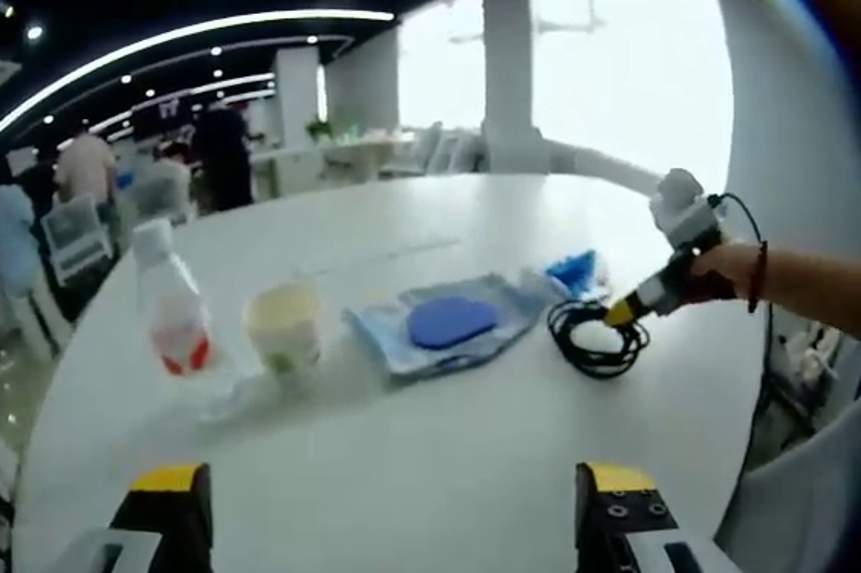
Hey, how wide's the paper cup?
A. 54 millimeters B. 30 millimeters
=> A
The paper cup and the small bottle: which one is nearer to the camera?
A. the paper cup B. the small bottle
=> B
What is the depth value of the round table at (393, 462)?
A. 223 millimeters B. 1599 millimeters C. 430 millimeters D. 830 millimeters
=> A
